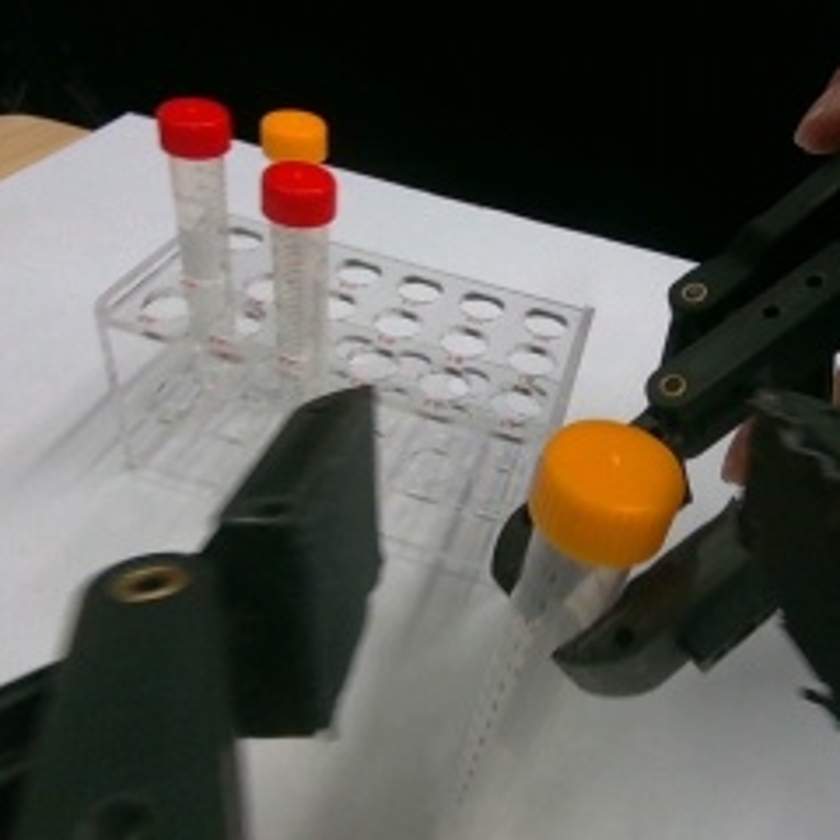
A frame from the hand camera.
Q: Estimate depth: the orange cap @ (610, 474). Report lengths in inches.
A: 4.1 inches
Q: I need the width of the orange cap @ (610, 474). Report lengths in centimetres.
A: 2.0 centimetres
